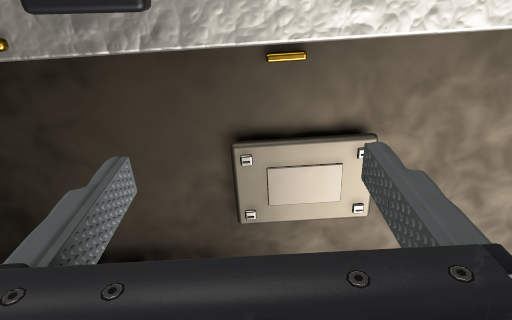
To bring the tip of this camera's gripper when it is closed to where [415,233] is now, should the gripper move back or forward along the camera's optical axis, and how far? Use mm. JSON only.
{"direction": "back", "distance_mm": 55}

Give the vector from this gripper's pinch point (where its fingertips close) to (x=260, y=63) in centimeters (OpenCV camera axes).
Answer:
(1.0, -11.8, 23.7)

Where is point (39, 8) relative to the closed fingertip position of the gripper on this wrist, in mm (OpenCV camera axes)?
(-204, -150, 161)

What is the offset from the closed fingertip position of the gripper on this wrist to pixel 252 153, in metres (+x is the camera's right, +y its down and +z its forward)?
(0.000, -0.012, 0.267)

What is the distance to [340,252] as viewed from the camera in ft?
0.25

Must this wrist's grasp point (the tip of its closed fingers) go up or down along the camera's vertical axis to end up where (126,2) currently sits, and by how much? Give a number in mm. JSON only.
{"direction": "up", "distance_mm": 155}

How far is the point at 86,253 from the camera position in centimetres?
11.6

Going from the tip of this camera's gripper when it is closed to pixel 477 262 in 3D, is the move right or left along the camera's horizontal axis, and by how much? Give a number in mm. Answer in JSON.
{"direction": "right", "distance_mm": 51}

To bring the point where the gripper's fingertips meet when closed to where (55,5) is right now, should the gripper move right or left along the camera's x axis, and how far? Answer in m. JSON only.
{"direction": "left", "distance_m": 0.188}

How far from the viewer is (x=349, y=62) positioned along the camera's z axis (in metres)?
0.40

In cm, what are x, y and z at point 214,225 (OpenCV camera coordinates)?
(-6.3, 9.9, 51.0)

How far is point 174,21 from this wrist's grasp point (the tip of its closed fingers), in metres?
0.27

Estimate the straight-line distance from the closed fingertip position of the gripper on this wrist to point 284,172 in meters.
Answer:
0.28

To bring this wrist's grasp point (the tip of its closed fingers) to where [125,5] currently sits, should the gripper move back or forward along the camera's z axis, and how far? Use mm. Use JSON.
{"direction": "forward", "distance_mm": 161}

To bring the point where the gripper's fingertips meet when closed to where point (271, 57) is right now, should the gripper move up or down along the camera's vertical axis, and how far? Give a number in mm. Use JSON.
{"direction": "up", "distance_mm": 121}

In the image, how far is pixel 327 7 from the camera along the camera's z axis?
0.36m

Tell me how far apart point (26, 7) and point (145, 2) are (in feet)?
0.37

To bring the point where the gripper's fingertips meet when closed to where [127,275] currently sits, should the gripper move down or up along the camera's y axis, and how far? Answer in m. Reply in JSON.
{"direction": "down", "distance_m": 0.021}
